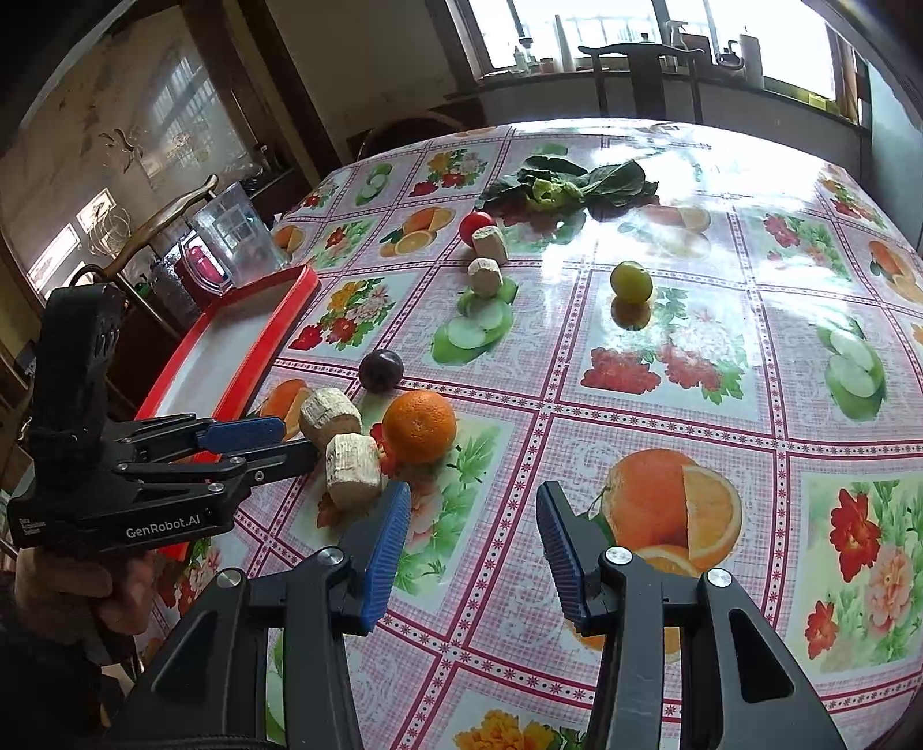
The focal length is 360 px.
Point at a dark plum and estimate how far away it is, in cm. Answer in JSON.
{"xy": [379, 371], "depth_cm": 20.2}
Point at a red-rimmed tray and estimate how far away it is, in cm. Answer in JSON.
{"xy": [254, 352], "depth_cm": 25.1}
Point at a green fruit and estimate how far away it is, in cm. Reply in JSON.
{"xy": [630, 281], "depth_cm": 18.8}
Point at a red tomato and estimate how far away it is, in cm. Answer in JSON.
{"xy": [476, 227], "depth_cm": 26.1}
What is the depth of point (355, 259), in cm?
35.3
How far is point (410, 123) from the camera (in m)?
1.325
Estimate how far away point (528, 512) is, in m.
0.146
